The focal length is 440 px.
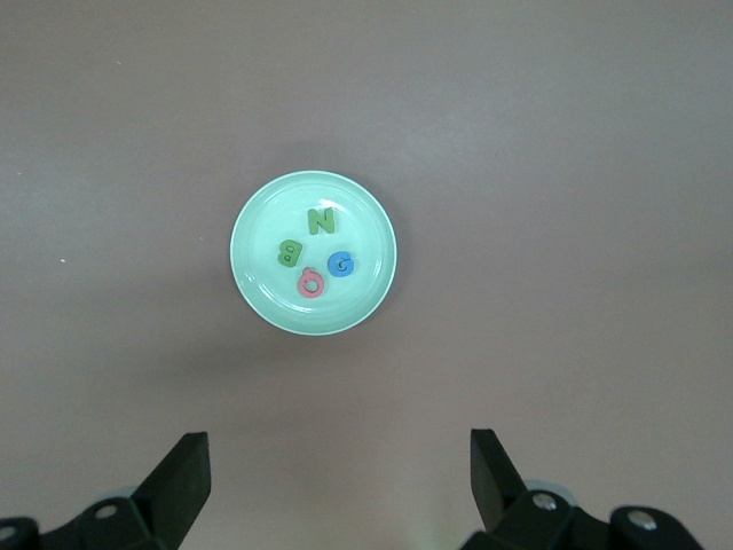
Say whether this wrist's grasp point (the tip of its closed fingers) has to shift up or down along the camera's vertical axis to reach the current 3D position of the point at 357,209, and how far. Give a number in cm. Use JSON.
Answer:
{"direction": "up", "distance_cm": 14.2}

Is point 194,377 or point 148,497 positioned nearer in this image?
point 148,497

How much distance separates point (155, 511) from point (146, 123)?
1.691 feet

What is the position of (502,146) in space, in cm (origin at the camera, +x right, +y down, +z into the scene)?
(16.0, -15.8, 53.3)

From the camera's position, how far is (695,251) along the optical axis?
563 mm

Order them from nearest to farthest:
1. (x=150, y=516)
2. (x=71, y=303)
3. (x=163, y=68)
1. (x=150, y=516)
2. (x=163, y=68)
3. (x=71, y=303)

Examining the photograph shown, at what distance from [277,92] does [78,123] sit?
238mm

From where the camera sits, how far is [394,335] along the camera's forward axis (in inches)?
22.58

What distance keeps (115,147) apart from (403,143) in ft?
1.13

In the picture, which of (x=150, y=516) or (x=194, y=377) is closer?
(x=150, y=516)

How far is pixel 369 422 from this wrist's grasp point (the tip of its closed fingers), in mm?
453

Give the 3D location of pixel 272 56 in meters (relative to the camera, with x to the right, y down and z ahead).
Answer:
(-0.112, -0.254, 0.509)

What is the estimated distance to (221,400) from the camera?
58.5 cm

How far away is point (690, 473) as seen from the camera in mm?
622

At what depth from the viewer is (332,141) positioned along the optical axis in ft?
1.73

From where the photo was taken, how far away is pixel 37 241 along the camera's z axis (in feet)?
1.77

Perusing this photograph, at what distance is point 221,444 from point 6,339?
30.4cm

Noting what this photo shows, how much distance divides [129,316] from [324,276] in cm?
25.4

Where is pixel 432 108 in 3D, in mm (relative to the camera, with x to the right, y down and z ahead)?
(75, -199, 523)

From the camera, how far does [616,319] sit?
577 mm

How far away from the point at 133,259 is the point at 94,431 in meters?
0.24

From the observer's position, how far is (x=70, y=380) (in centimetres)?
57.4

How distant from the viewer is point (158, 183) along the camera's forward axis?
531 millimetres

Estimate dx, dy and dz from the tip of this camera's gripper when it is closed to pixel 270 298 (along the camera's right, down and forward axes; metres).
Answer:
(-0.112, -0.033, 0.388)

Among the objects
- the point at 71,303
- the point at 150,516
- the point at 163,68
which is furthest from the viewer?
the point at 71,303

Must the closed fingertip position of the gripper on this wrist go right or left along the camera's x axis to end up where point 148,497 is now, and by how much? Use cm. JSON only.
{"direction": "left", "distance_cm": 4.6}

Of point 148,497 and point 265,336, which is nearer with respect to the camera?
point 148,497
